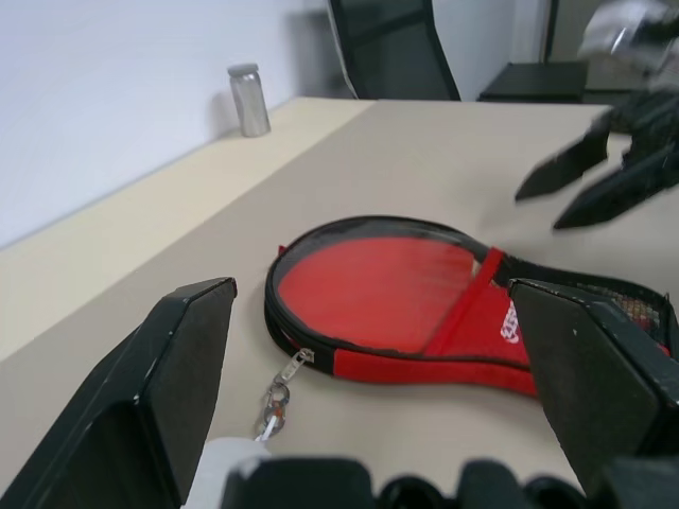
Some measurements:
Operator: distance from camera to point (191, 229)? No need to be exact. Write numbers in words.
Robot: Forty-five centimetres.
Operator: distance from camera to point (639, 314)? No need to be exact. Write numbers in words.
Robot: Twenty-six centimetres.
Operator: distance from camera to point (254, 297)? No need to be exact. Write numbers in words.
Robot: Thirty-four centimetres.
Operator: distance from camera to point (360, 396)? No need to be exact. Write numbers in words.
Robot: Twenty-five centimetres.
